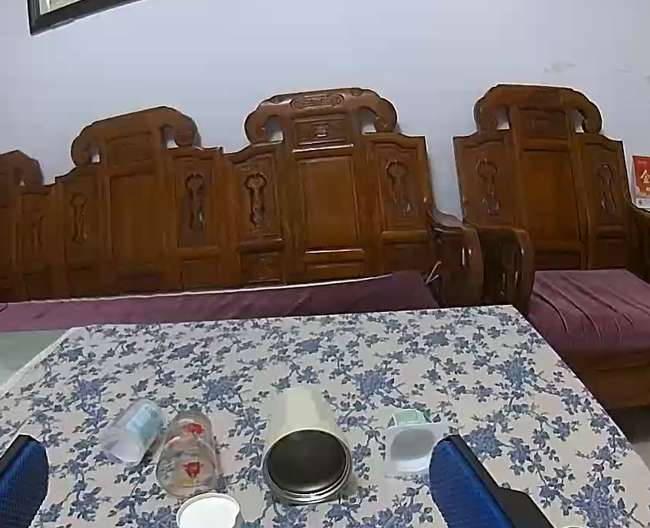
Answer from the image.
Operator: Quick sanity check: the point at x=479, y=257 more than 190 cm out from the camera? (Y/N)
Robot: N
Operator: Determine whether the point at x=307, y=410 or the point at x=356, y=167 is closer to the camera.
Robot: point at x=307, y=410
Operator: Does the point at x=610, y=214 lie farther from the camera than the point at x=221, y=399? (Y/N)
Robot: Y
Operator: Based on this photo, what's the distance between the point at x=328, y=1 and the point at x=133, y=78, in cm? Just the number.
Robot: 79
